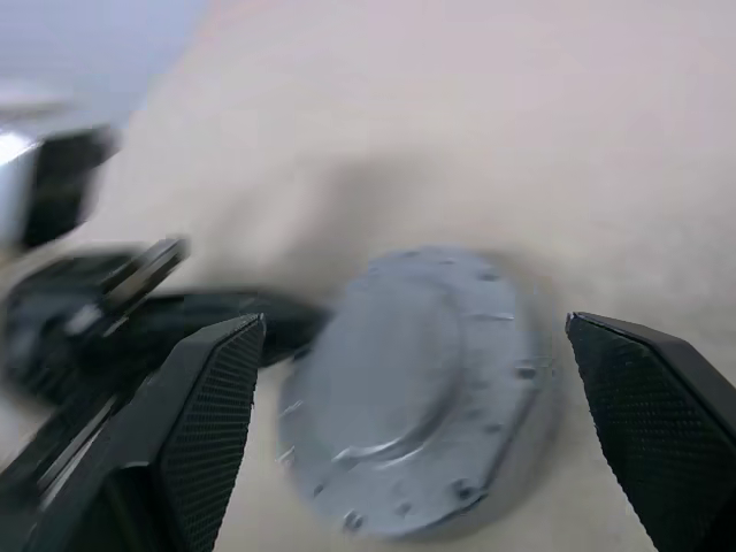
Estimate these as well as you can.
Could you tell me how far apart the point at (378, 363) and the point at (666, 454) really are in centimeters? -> 8.2 centimeters
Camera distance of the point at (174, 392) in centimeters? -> 6.6 centimeters
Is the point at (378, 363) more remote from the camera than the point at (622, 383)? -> yes
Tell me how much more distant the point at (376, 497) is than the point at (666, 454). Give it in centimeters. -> 5.5 centimeters
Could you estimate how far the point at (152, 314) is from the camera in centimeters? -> 15.4 centimeters
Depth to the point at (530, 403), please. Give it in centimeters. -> 11.9 centimeters
